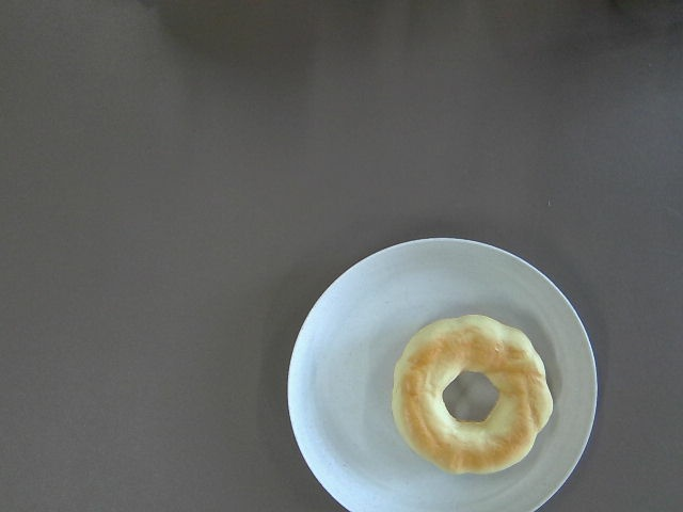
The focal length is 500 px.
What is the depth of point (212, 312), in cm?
33.5
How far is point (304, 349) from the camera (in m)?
0.316
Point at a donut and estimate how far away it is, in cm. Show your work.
Pixel: (449, 347)
Edge pixels: (472, 315), (472, 473)
Size in pixels = 473 − 315 = 158 px
True size ≈ 9.6 cm
Depth = focal length × true size ÷ size in pixels = 500 × 9.6 ÷ 158 = 30.4 cm
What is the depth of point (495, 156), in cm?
32.6
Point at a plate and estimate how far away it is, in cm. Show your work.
Pixel: (413, 283)
Edge pixels: (289, 375), (596, 375)
Size in pixels = 596 − 289 = 307 px
True size ≈ 19.2 cm
Depth = focal length × true size ÷ size in pixels = 500 × 19.2 ÷ 307 = 31.3 cm
